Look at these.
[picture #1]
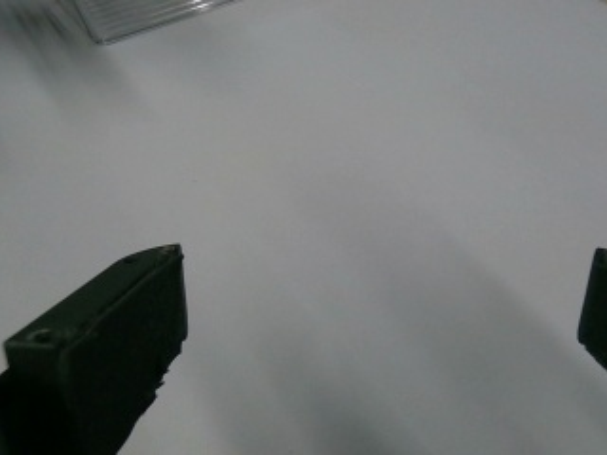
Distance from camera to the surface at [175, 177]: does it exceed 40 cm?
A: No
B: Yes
A
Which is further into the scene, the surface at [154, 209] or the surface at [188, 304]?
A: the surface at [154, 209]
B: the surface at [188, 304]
A
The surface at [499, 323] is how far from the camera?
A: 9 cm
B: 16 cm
B
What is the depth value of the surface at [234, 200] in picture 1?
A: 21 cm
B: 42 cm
A
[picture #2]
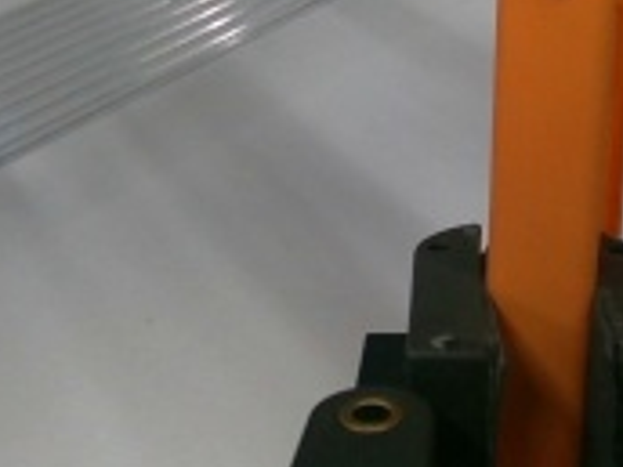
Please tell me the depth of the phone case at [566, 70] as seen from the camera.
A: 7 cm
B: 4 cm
A
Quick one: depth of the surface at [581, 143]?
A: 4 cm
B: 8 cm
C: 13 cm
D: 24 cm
B
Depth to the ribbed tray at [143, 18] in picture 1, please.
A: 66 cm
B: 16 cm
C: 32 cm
C
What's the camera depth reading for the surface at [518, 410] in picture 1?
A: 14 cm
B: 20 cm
A
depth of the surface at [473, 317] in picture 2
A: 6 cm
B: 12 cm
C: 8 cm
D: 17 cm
C
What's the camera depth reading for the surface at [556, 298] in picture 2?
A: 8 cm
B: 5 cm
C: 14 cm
A
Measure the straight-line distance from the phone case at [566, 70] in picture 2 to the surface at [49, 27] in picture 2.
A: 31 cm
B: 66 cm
A
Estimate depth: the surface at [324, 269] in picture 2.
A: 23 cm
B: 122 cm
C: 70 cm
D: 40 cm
A
